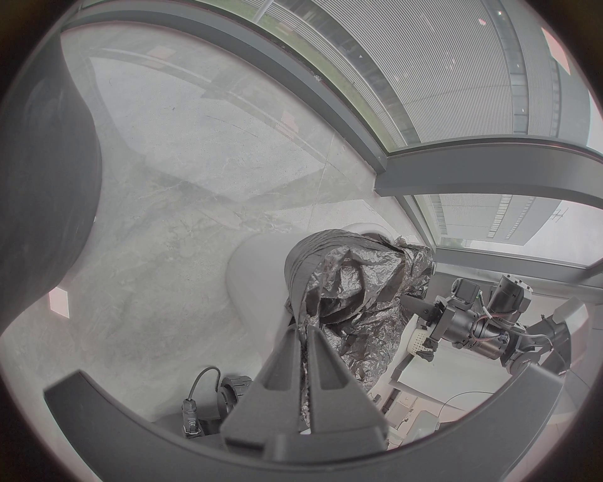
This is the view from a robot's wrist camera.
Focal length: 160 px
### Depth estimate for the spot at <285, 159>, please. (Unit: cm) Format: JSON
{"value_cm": 35.1}

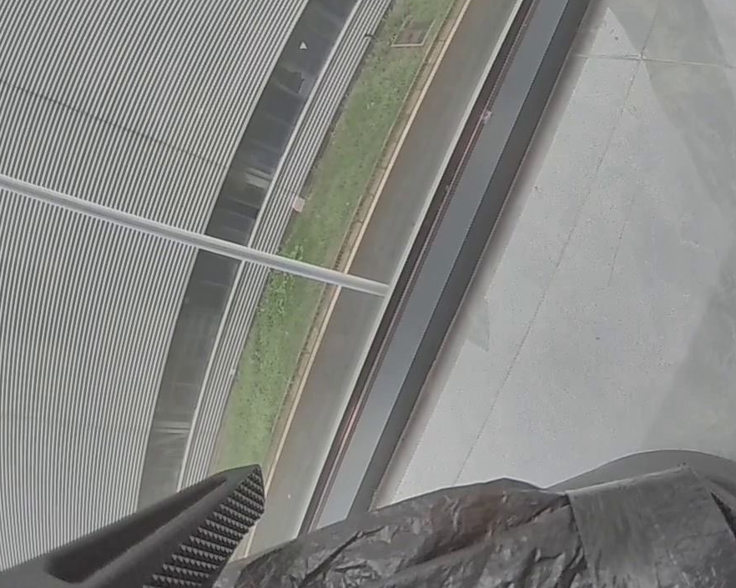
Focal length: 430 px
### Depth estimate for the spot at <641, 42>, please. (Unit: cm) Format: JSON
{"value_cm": 45.5}

